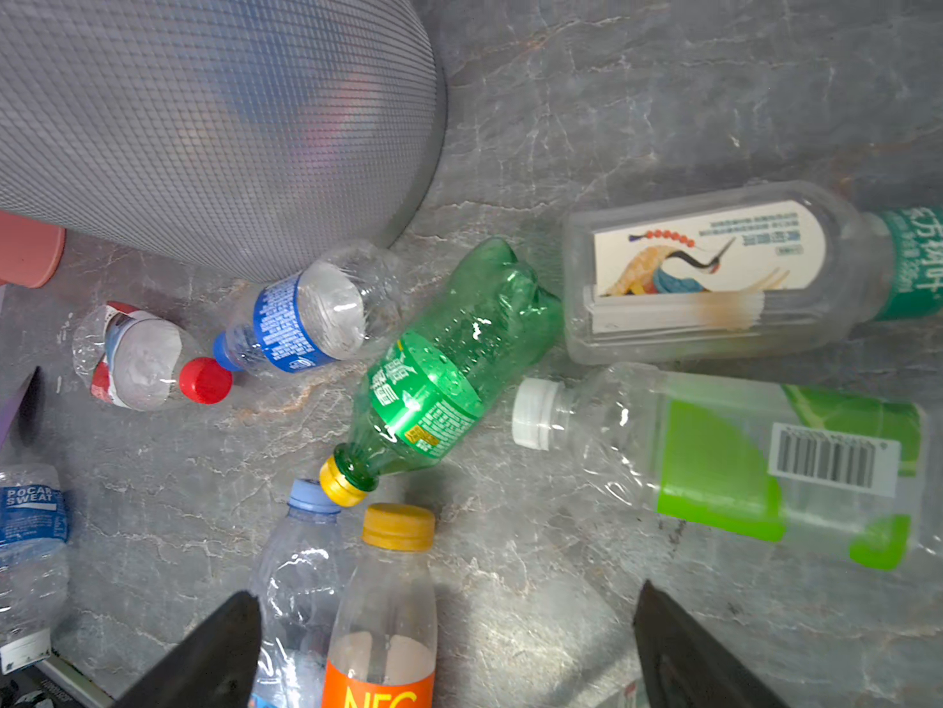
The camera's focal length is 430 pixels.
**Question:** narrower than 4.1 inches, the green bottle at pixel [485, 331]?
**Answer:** Yes.

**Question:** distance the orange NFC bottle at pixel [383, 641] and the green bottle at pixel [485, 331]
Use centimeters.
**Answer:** 15.4 centimeters.

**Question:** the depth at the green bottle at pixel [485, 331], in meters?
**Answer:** 0.209 meters.

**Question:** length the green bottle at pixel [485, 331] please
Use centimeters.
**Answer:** 15.7 centimeters.

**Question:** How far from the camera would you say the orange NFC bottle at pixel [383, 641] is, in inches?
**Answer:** 8.5 inches.

